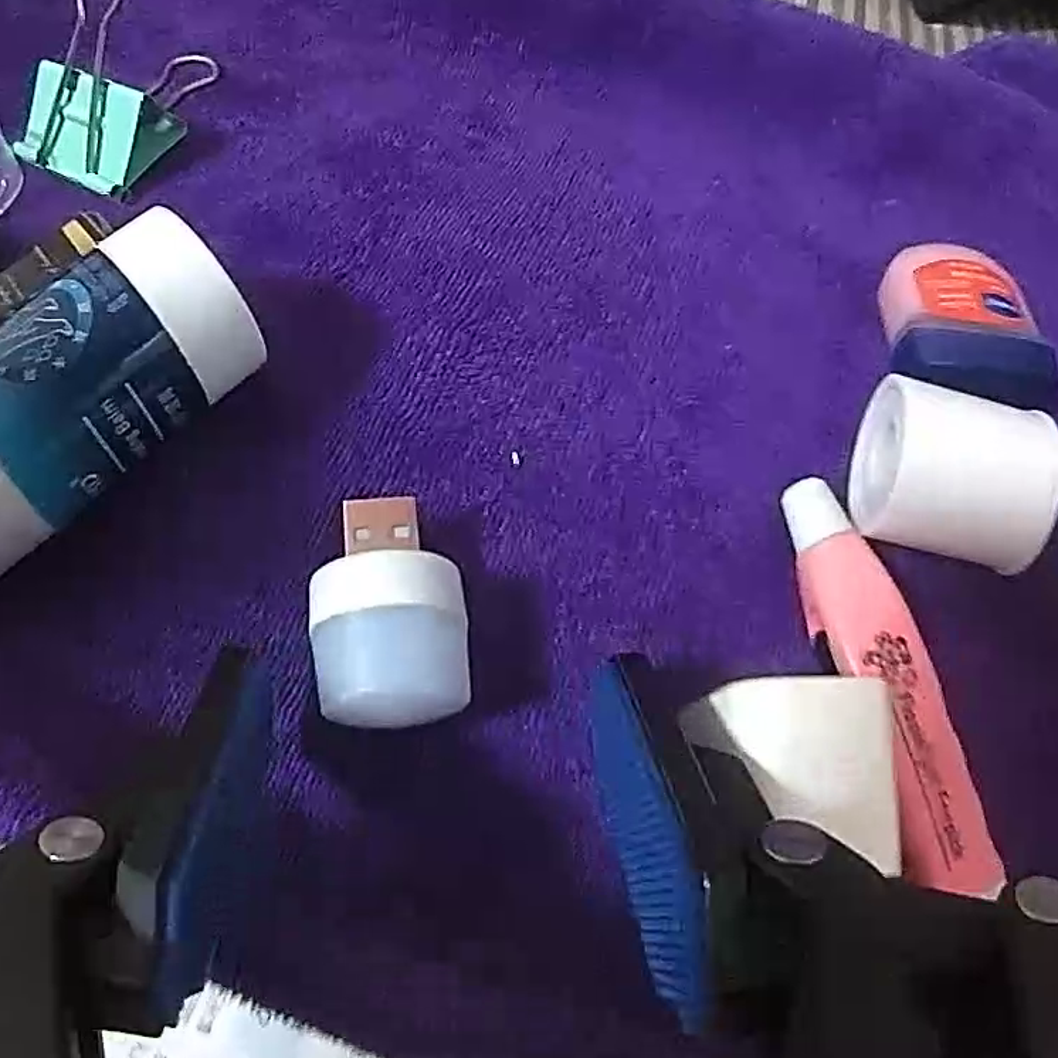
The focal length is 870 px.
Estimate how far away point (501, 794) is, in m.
0.124
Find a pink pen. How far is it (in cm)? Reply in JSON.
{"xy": [851, 604], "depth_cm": 12.4}
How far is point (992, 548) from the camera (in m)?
0.121
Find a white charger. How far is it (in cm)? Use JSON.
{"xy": [386, 624], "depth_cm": 11.7}
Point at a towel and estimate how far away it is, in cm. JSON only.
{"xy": [559, 227], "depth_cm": 17.7}
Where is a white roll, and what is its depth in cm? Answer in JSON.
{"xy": [953, 477], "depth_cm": 12.0}
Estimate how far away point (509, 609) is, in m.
0.139
